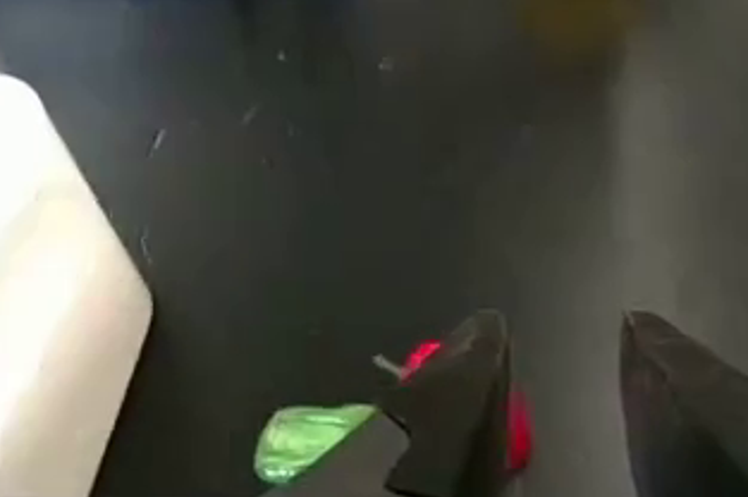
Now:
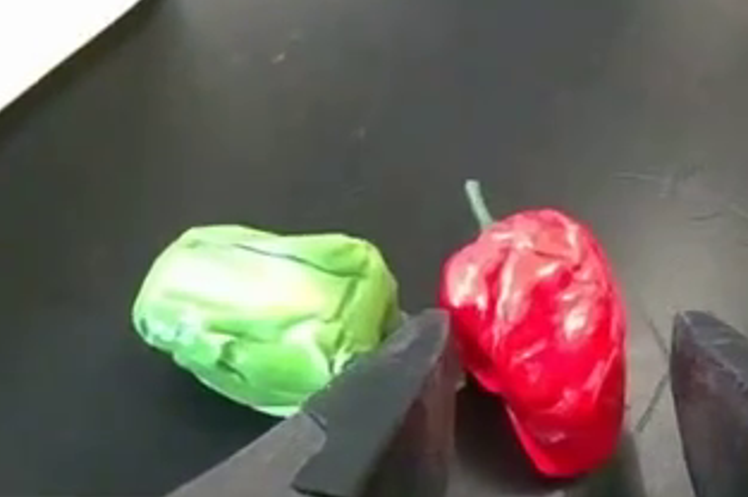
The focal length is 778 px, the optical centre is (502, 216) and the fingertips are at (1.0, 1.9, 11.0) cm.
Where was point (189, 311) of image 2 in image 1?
[284, 462]
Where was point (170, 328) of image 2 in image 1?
[275, 472]
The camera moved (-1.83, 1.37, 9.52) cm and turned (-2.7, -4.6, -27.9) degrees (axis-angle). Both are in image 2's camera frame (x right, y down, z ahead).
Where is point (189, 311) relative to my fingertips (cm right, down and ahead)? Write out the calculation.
In image 1: (284, 462)
Lens distortion: small
With the camera's turn undone = (284, 462) rotated by (2.7, 4.6, 27.9) degrees = (272, 307)
Parallax in x = 272 - 189 = 83 px
Pixels from centre = 272 - 502 = -230 px
Depth = (focal length * move right - pixels from centre * move ahead) / parallax = (778 * (-1.83) - (-230) * 9.52) / 83 = (-1423.74 - (-2189.6)) / 83 = 765.86 / 83 = 9.2 cm
Right of the camera = (x - centre x) * depth / focal length = (189 - 502) * 9.2 / 778 = -3.7 cm
Down from the camera = (y - centre y) * depth / focal length = (311 - 216) * 9.2 / 778 = 1.1 cm
Offset = (right, down, depth) - fingertips = (-3.7, 1.1, 9.2) - (1.0, 1.9, 11.0) = (-4.7, -0.8, -1.8) cm
If I closed now, would that point be between the fingertips? maybe
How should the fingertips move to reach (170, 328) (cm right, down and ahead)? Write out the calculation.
In image 1: (275, 472)
Lens distortion: small
With the camera's turn undone = (275, 472) rotated by (2.7, 4.6, 27.9) degrees = (260, 312)
Parallax in x = 260 - 170 = 90 px
Pixels from centre = 260 - 502 = -242 px
Depth = (focal length * move right - pixels from centre * move ahead) / parallax = (778 * (-1.83) - (-242) * 9.52) / 90 = (-1423.74 - (-2303.84)) / 90 = 880.1 / 90 = 9.8 cm
Right of the camera = (x - centre x) * depth / focal length = (170 - 502) * 9.8 / 778 = -4.2 cm
Down from the camera = (y - centre y) * depth / focal length = (328 - 216) * 9.8 / 778 = 1.4 cm
Offset = (right, down, depth) - fingertips = (-4.2, 1.4, 9.8) - (1.0, 1.9, 11.0) = (-5.2, -0.5, -1.2) cm
If I closed now, would that point be between the fingertips? no
